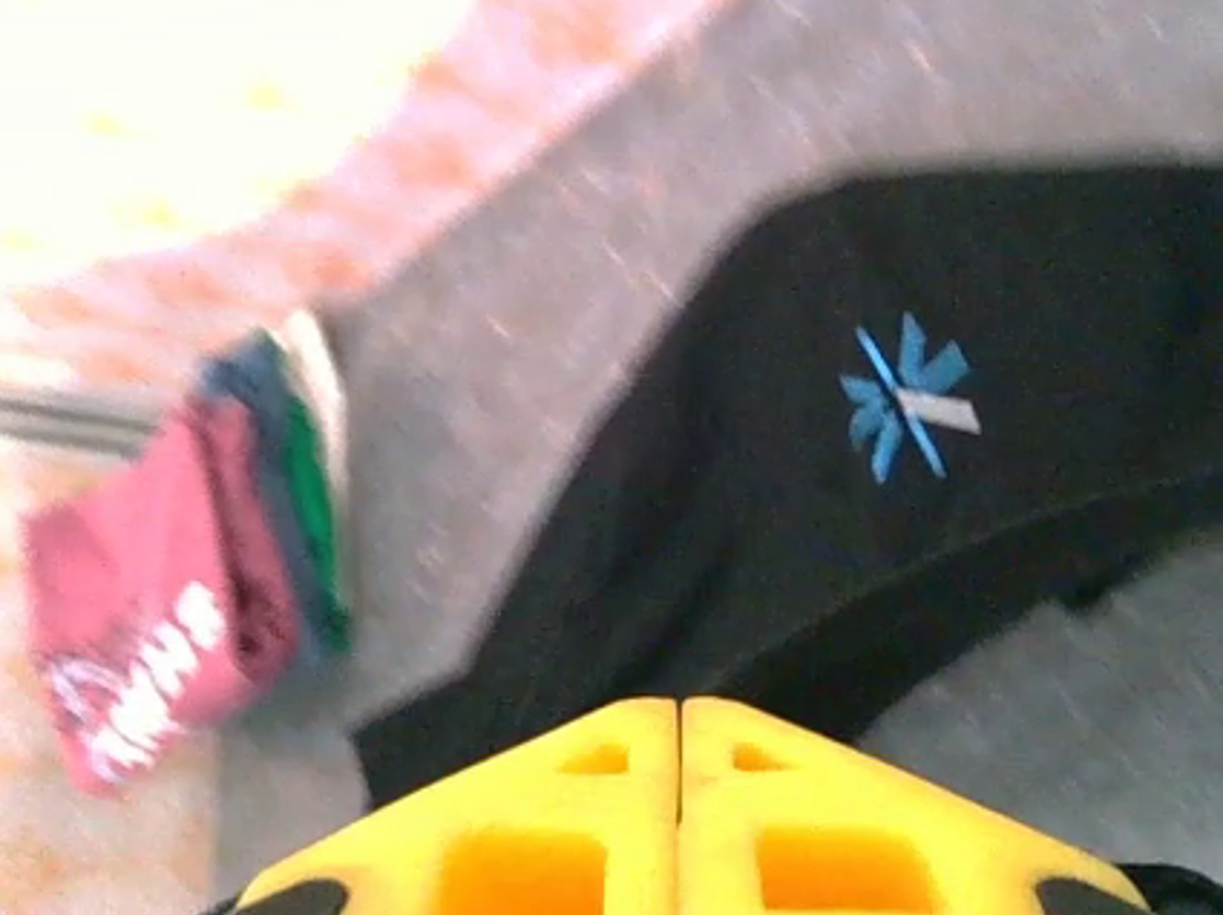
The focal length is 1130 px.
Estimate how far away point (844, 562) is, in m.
0.419
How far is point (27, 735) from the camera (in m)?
0.804
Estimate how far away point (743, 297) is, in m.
0.482
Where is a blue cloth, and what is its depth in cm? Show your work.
Pixel: (248, 375)
Edge pixels: (230, 348), (326, 610)
Size in pixels = sqrt((326 - 230)^2 + (610 - 348)^2) = 279 px
True size: about 18.4 cm
Depth = focal length * true size / size in pixels = 1130 * 18.4 / 279 = 74.5 cm
